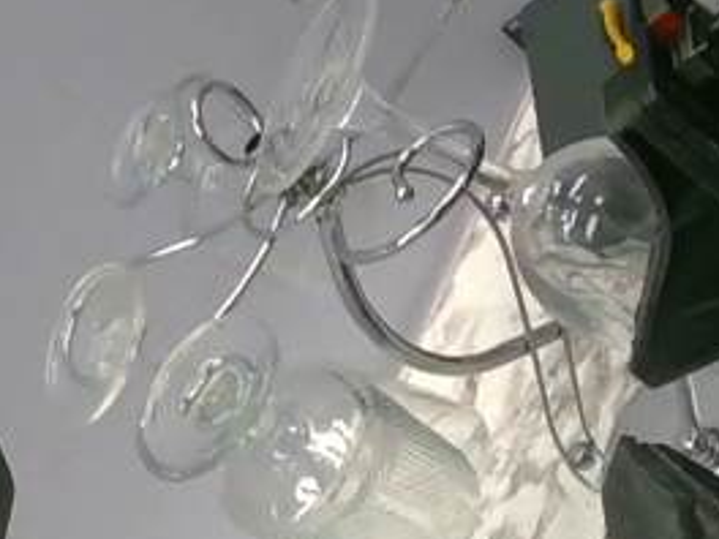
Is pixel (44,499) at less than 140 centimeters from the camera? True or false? True
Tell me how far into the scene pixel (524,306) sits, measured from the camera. 73 centimeters
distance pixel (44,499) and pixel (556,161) 47 centimeters
